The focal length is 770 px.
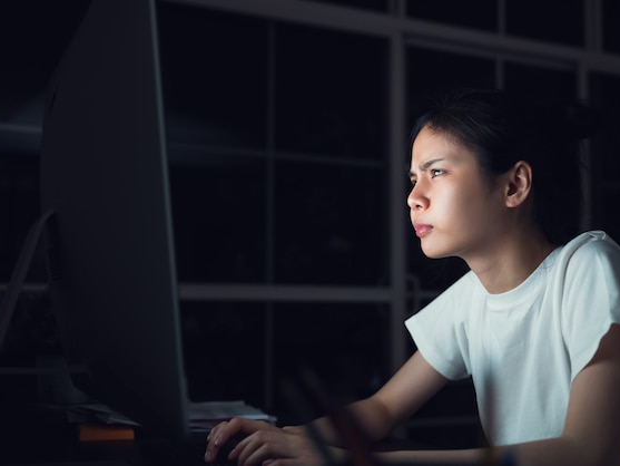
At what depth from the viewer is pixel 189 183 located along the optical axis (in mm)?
6828

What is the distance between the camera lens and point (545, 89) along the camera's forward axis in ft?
11.6

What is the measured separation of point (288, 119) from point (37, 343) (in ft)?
12.0

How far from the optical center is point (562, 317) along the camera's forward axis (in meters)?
1.20

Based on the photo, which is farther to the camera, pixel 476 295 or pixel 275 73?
pixel 275 73

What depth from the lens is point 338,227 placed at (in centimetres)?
462

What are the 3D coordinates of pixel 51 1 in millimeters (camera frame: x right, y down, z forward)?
(-954, -854, 2844)

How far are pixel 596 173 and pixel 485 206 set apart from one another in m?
2.47

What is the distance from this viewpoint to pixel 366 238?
3754 millimetres

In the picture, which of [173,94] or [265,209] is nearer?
[265,209]

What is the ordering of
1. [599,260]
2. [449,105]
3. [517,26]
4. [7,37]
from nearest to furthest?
1. [599,260]
2. [449,105]
3. [517,26]
4. [7,37]

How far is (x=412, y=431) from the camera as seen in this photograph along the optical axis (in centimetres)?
323

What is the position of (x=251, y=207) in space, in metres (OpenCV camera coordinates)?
(-0.34, -0.14, 4.39)

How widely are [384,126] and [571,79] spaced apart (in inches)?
40.1

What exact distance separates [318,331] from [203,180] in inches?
124

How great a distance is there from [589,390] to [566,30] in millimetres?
2989

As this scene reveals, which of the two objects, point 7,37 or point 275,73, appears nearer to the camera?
point 275,73

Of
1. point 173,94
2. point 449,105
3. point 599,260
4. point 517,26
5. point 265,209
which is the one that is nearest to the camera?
point 599,260

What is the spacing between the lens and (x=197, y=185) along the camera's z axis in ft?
24.2

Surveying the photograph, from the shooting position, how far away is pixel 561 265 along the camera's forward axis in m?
1.22

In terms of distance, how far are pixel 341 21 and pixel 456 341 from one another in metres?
1.84

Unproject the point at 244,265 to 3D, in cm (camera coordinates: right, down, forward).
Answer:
(-31, 15, 360)

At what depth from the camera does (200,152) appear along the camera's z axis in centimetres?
280
